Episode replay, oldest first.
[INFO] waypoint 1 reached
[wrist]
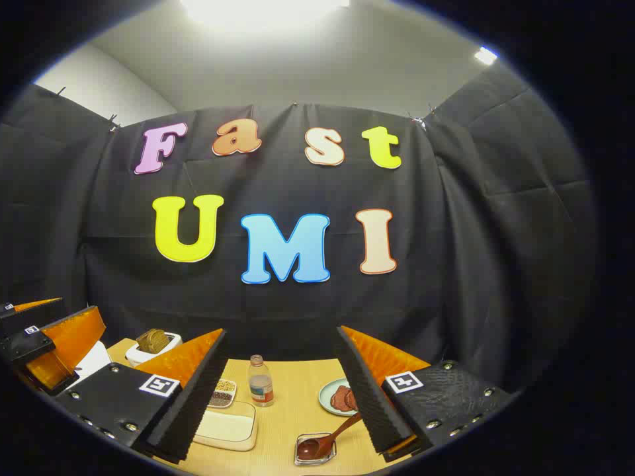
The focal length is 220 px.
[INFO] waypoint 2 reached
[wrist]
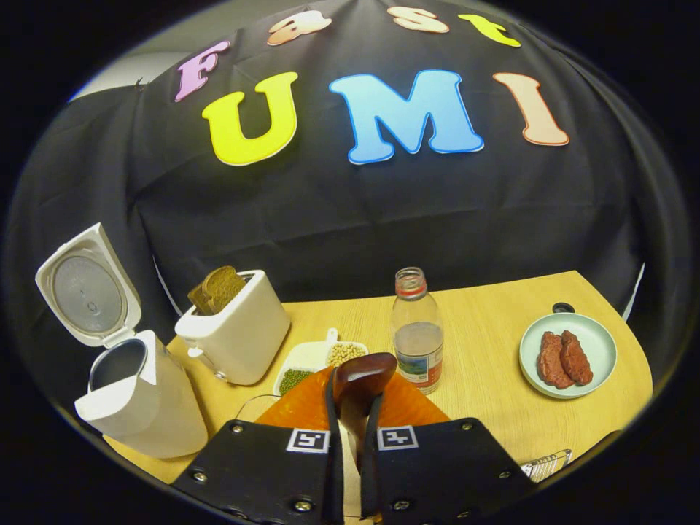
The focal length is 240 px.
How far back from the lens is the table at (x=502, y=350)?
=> 320mm
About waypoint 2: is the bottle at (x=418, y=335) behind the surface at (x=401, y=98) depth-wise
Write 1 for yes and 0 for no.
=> 0
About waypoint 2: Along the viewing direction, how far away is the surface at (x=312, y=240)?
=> 647mm
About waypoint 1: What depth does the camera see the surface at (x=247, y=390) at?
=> 482mm
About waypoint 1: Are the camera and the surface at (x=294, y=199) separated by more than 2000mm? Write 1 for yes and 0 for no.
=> 0
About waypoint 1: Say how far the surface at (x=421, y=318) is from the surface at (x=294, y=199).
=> 853mm
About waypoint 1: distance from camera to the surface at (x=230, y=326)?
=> 768mm
